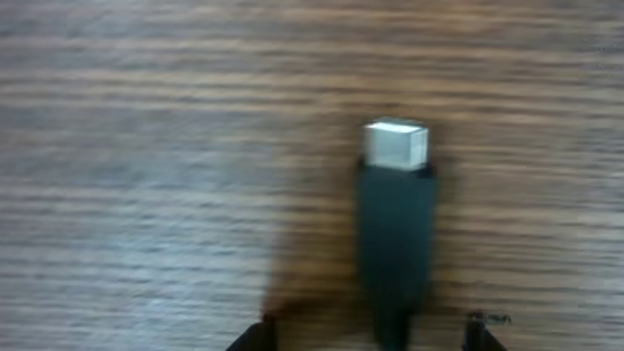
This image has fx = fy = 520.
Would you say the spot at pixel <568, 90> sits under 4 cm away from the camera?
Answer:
no
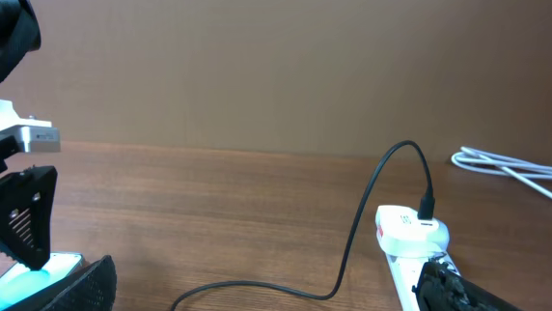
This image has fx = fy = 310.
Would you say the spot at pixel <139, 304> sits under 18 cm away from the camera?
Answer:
no
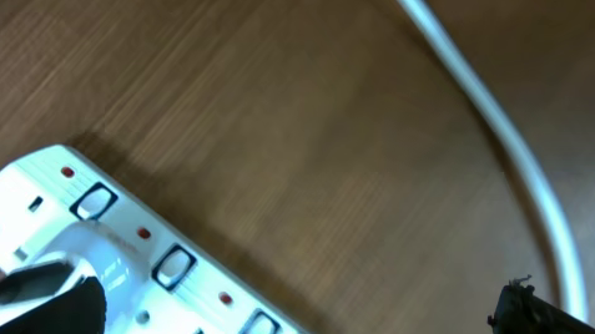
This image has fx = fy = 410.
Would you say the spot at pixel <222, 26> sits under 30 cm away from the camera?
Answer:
yes
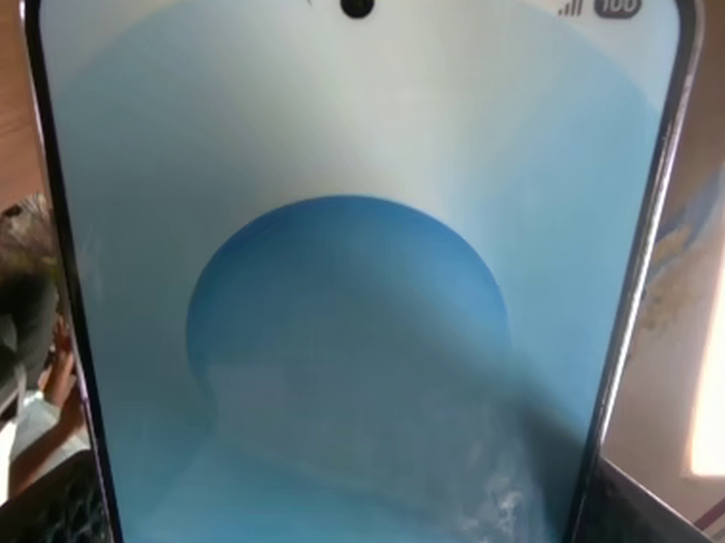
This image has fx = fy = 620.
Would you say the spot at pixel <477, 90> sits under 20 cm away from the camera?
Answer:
yes
